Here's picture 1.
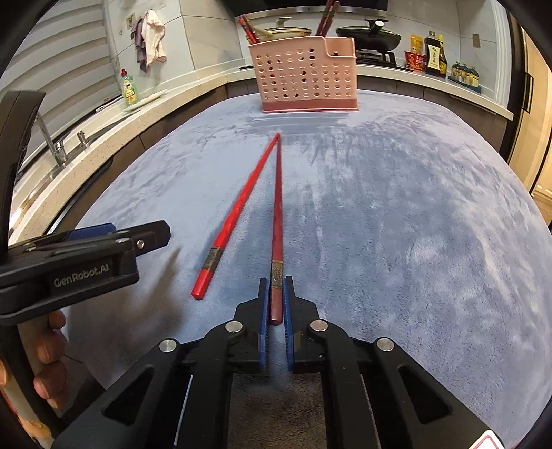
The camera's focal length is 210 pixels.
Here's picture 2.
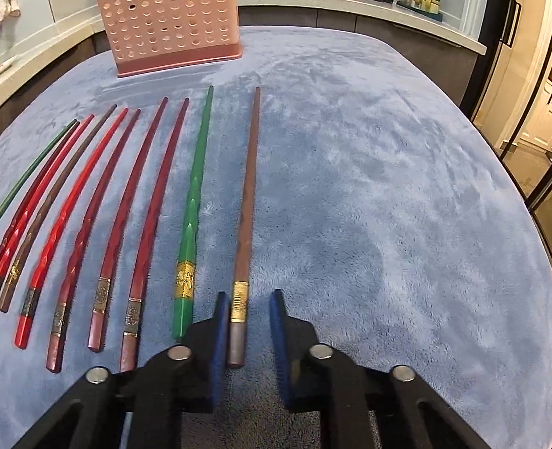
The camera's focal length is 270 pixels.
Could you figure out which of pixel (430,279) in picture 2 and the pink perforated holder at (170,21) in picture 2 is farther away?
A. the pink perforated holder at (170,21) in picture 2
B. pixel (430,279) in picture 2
A. the pink perforated holder at (170,21) in picture 2
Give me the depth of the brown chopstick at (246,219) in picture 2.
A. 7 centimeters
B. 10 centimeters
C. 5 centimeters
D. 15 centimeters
D. 15 centimeters
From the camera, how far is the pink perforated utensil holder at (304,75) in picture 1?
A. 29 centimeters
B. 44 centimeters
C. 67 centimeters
A. 29 centimeters
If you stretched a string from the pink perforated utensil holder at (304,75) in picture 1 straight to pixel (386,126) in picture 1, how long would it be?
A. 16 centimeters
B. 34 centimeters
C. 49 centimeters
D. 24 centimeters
A. 16 centimeters
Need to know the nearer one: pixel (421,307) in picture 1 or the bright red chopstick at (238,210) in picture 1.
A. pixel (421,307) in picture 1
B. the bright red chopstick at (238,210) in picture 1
A. pixel (421,307) in picture 1
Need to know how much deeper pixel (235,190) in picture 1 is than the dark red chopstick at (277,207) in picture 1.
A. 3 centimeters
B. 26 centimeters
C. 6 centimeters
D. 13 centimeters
A. 3 centimeters
